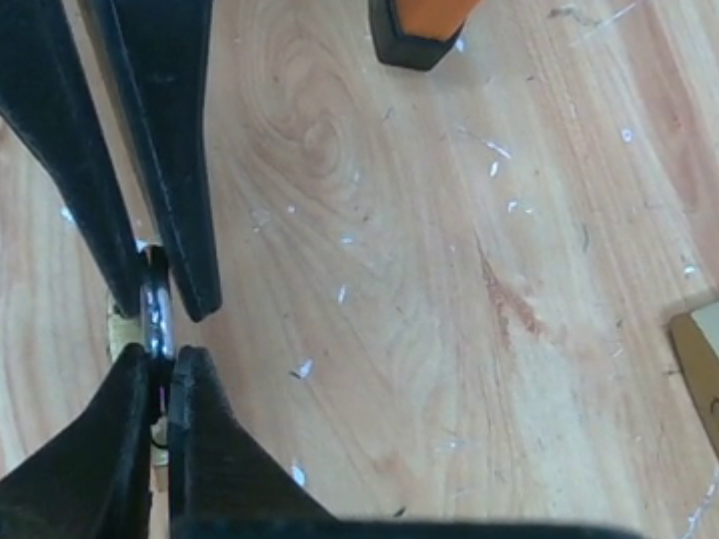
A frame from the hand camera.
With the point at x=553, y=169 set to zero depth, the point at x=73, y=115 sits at -0.13 m.
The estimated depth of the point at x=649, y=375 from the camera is 0.24 m.
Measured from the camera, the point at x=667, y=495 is 0.23 m away.
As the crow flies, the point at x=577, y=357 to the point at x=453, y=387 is 0.03 m.
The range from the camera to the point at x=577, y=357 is 0.23 m.
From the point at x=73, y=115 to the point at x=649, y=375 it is 0.18 m.
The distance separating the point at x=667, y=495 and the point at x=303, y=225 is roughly 0.11 m.
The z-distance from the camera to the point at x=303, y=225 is 0.22 m.
